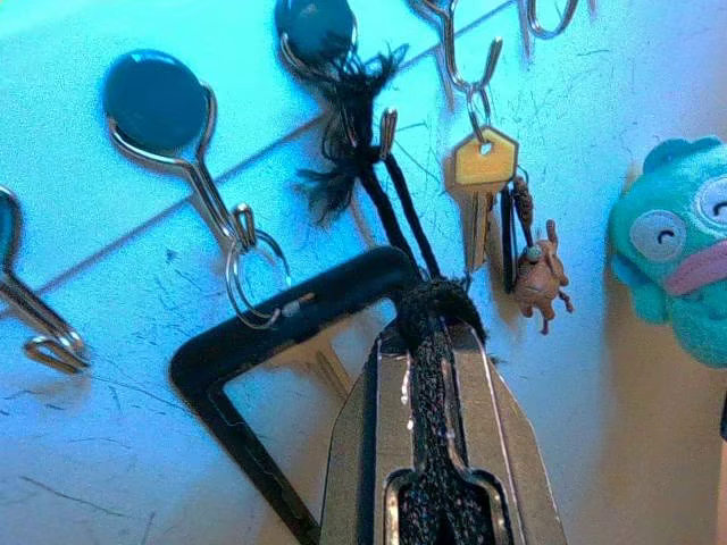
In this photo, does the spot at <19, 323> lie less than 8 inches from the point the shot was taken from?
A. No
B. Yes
B.
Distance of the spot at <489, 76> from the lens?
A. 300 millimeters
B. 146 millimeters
B.
